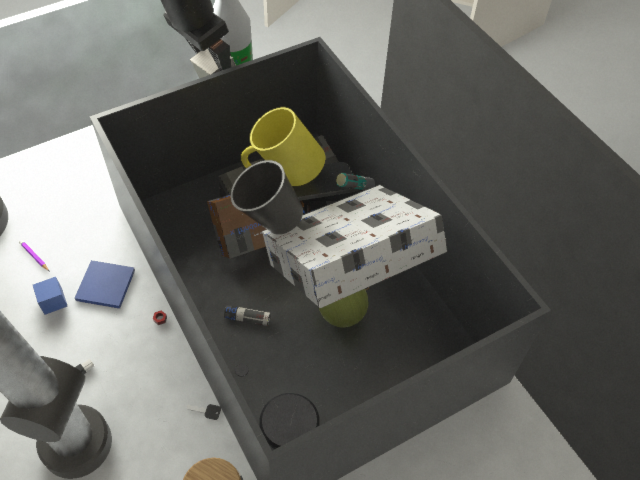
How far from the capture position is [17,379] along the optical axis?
795mm

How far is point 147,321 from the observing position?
44.92 inches

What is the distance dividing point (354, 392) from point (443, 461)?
0.160 metres

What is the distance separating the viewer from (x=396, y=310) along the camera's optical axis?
1159mm

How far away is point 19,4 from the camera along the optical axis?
261.2cm

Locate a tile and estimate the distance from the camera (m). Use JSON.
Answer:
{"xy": [105, 284], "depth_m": 1.168}

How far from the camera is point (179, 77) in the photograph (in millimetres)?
1657

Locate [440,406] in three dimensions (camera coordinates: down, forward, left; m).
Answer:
(0.228, 0.991, -0.165)

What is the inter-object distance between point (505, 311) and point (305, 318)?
31.7 centimetres

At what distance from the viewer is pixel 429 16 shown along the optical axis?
4.871 feet

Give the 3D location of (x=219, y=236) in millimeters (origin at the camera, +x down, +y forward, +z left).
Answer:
(-6, 1159, 161)

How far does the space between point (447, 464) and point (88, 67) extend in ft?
3.503

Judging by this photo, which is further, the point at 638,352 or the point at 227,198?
the point at 638,352

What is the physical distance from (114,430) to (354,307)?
39.0 centimetres

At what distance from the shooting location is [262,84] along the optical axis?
1.215 m

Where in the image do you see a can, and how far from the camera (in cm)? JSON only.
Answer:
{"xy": [287, 418], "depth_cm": 101.4}

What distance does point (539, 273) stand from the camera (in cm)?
151.4

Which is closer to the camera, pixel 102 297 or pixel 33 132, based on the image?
pixel 102 297

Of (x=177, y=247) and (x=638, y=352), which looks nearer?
(x=177, y=247)
